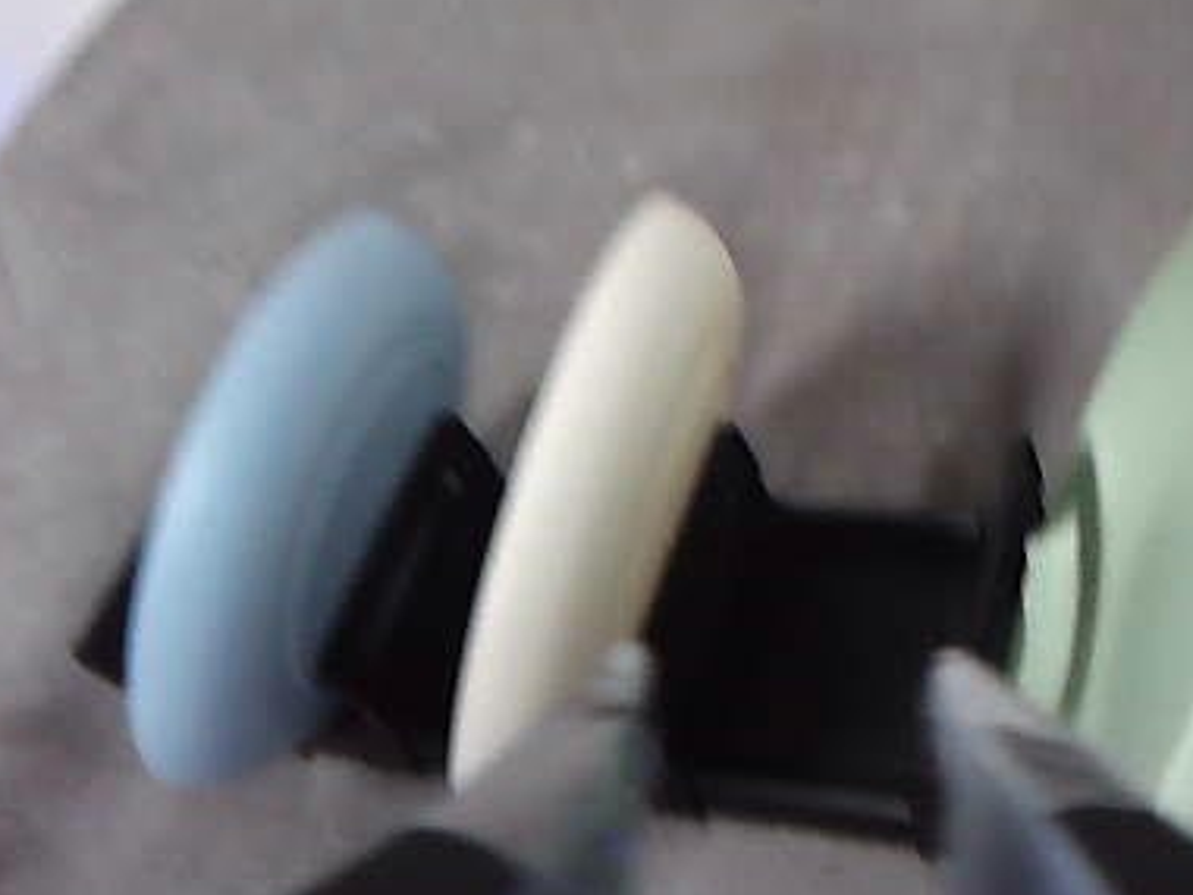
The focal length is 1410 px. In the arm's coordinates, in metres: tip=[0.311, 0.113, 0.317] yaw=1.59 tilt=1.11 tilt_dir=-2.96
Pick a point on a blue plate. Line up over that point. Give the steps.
Blue plate: pixel (340, 365)
Going straight down, the gripper lands: below the picture
Offset right in the picture ~ -0.184 m
Offset up in the picture ~ 0.220 m
Picture right, in the arm's axes = (cos(yaw), sin(yaw)) = (cos(1.59), sin(1.59)) = (-0.019, 1.000)
Picture up, in the arm's axes = (-sin(yaw), cos(yaw)) = (-1.000, -0.019)
Move = offset right * picture right + offset up * picture up = -0.184 * (-0.019, 1.000) + 0.220 * (-1.000, -0.019) = (-0.217, -0.188) m
New position = tip + move = (0.311, 0.113) + (-0.217, -0.188) = (0.094, -0.075) m
Distance to move = sqrt((-0.217)**2 + (-0.188)**2) = 0.287 m
Lined up before the move (within 0.02 m)? 0.287 >= 0.02, so no
